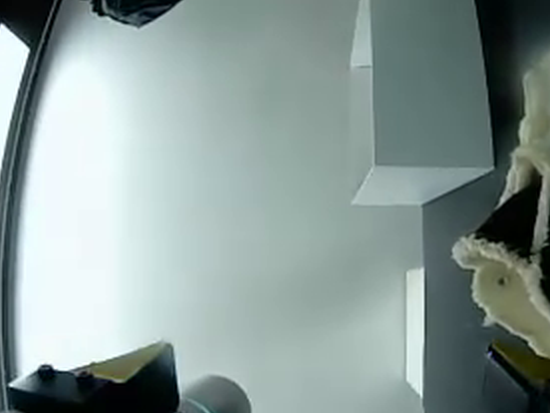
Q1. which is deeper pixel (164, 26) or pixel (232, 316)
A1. pixel (164, 26)

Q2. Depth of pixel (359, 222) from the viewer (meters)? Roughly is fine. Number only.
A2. 1.6

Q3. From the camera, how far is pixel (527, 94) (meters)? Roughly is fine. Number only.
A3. 0.2

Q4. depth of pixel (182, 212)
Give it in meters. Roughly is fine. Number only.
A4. 1.7

